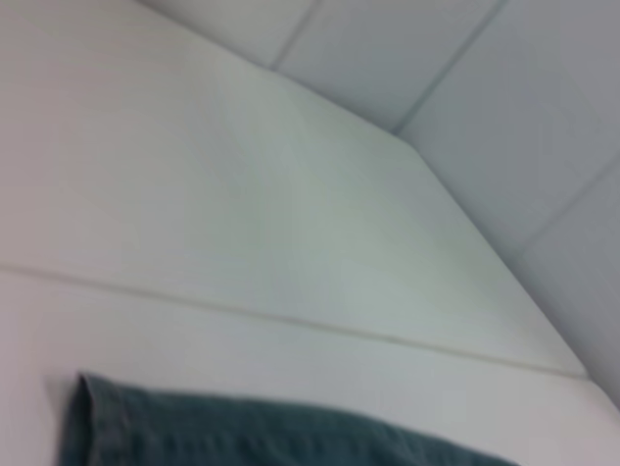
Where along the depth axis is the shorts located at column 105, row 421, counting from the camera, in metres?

0.32 metres

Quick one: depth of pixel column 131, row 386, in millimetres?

361 millimetres

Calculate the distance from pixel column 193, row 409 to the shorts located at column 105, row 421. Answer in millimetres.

61 millimetres

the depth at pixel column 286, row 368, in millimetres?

468 millimetres

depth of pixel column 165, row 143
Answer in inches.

24 inches

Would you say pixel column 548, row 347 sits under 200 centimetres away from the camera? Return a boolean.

True

